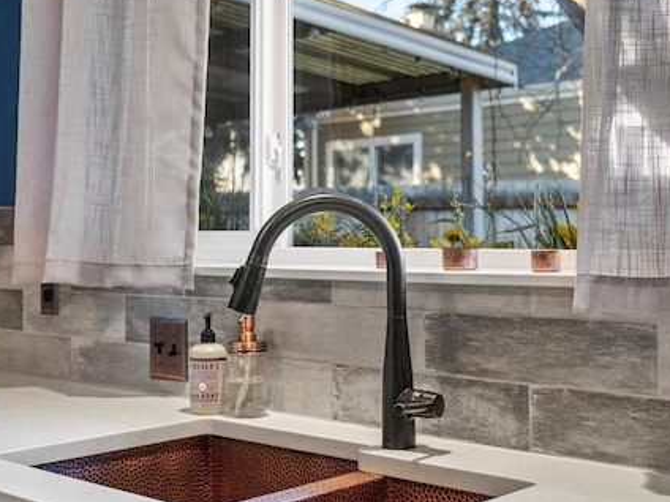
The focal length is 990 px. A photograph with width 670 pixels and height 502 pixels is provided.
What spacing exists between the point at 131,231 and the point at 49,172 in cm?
36

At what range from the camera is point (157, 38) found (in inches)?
78.2

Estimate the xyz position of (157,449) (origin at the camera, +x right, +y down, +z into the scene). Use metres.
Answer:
(-0.32, 0.36, 1.77)

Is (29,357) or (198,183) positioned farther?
(29,357)

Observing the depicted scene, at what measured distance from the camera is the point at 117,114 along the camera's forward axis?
2.07 metres

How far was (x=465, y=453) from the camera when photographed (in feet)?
5.07

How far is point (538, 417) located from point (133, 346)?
1.03 m

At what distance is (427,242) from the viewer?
199 cm

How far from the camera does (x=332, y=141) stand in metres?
2.81

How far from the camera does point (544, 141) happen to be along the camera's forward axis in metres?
2.57

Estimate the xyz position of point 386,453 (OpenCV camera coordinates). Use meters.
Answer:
(0.08, 0.32, 1.55)

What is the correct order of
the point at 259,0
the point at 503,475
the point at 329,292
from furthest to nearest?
1. the point at 259,0
2. the point at 329,292
3. the point at 503,475

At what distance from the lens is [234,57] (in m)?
2.31

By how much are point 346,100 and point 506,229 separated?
1.23 meters

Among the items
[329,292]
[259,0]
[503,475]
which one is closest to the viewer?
[503,475]

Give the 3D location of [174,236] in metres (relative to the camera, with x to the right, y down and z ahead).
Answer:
(-0.32, -0.03, 1.97)

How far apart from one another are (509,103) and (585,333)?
1.34 meters

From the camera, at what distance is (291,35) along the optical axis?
7.29ft

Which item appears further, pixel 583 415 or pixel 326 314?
pixel 326 314

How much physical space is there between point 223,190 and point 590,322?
1078 mm

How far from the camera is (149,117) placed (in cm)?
198

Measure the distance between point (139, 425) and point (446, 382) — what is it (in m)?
0.56

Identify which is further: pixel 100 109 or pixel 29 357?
pixel 29 357
